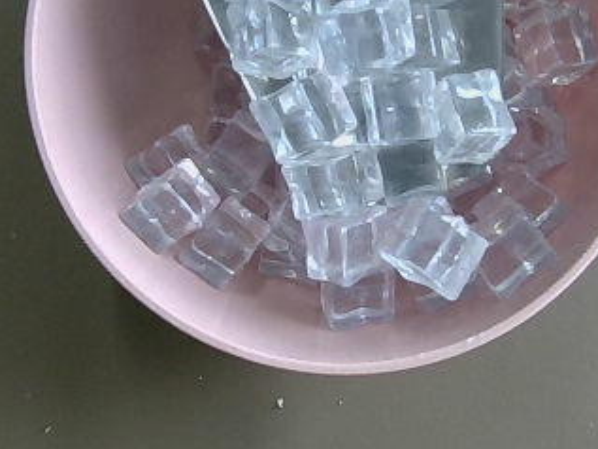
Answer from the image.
### Measure the pink ice bowl at x=117, y=70 to pixel x=398, y=151, straight line. I need it in millimetres. Roughly is fine.
114 millimetres

### how far away is the pink ice bowl at x=117, y=70 from the camera in this shot
I need it in millimetres. Roughly is fine.
326 millimetres

### Need depth of pixel x=342, y=229 from the camera. I need it in millimetres. Roughly is fine.
286 millimetres

### How far away from the viewer does pixel x=223, y=155 sit? I need it in millimetres. Roughly is fine.
319 millimetres

### Let me know the depth of pixel x=557, y=127. I need it in millimetres. Roughly is fine.
319 millimetres

### Depth comparison between pixel x=334, y=342 and pixel x=597, y=327: which is farther?
pixel x=597, y=327

### Let me know whether pixel x=191, y=415 is farther from the camera than 190 millimetres. Write 1 for yes and 0 for no.
1

